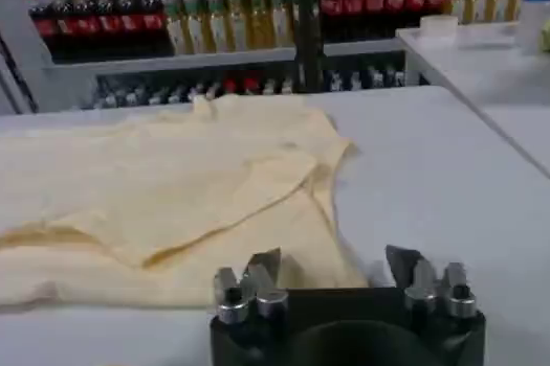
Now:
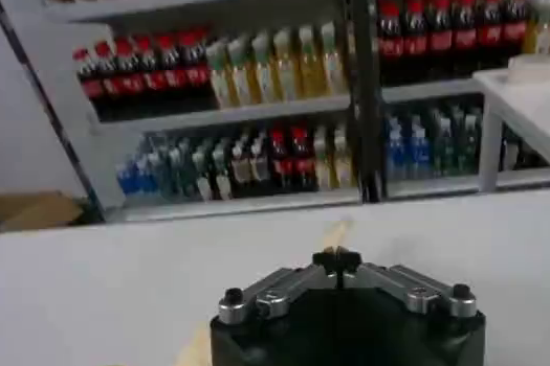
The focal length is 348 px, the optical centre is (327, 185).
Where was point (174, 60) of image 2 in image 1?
[130, 5]
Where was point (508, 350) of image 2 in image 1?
[352, 145]
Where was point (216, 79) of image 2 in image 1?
[171, 26]
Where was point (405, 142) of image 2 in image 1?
hidden
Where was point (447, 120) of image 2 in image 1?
[381, 76]
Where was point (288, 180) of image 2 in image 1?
hidden
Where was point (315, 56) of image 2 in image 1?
[264, 10]
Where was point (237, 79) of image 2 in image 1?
[191, 28]
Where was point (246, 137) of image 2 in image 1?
[201, 86]
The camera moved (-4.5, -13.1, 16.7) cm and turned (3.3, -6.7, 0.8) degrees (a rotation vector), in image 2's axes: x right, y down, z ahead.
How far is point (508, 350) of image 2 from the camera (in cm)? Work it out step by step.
Match in image 1: (352, 145)
Lens distortion: small
Corrected for the turn = (352, 145) rotated by (-3.3, 6.7, -0.8) degrees = (393, 164)
Disparity in y = 164 − 350 = -186 px
Pixels from centre = 164 − 185 = -21 px
Depth = (focal length × move down − pixels from centre × move ahead) ÷ disparity = (348 × (-13.1) − (-21) × 16.7) ÷ (-186) = (-4558.8 − (-350.7)) ÷ (-186) = -4208.1 ÷ (-186) = 22.6 cm
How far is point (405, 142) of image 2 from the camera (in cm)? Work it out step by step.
Match in image 1: hidden, so can't triangulate
Depth ≈ 117.1 cm
